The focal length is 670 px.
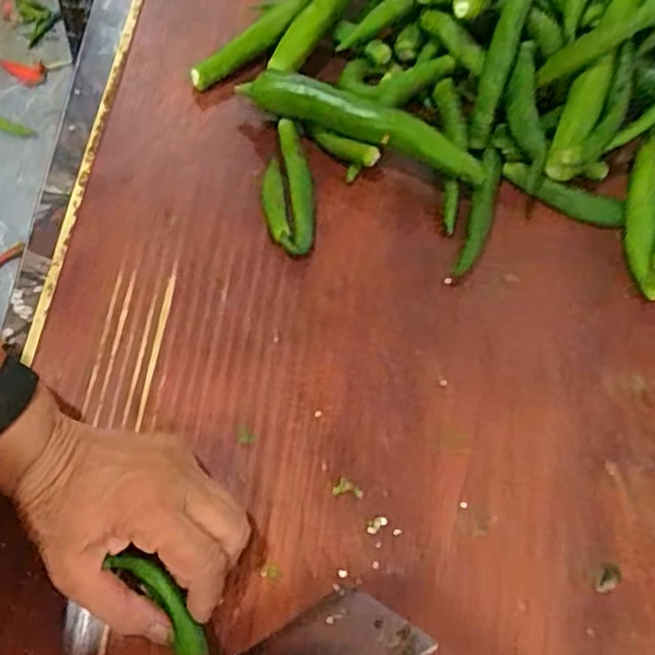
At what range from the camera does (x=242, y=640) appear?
330 mm

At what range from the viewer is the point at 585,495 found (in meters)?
0.40

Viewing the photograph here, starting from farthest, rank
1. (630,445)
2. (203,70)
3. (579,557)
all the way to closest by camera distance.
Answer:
1. (203,70)
2. (630,445)
3. (579,557)

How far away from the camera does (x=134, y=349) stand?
0.39 metres

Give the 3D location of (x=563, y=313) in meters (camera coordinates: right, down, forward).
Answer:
(0.135, -0.004, 0.460)

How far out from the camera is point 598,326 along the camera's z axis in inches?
18.13

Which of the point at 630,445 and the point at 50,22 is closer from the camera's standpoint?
the point at 630,445

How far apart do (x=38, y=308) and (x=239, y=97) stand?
0.21 metres

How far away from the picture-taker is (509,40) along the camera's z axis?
51.2 cm

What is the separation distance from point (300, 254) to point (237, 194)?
6.8 cm

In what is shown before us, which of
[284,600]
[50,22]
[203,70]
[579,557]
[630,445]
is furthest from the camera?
[50,22]

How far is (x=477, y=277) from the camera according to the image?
463 mm

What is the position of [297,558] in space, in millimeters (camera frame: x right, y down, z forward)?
(-18, 125, 354)

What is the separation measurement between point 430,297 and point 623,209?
0.13 m

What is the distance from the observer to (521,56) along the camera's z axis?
50.6 centimetres

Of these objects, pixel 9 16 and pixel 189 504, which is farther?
pixel 9 16

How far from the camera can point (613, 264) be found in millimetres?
483

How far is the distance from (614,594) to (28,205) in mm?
1239

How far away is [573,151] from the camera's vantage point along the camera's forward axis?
0.46m

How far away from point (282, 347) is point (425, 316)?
0.09 meters

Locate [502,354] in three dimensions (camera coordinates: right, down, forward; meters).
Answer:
(0.098, 0.020, 0.442)

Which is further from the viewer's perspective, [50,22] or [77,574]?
[50,22]

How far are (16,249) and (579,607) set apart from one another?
46.37 inches
